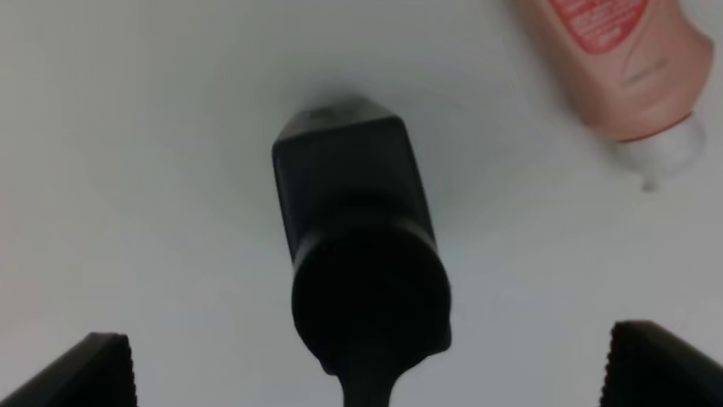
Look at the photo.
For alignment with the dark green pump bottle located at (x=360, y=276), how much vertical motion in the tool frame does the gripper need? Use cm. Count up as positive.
0.6
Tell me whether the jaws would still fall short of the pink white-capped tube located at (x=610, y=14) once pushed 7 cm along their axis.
yes
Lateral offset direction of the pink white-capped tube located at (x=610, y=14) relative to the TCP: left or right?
right
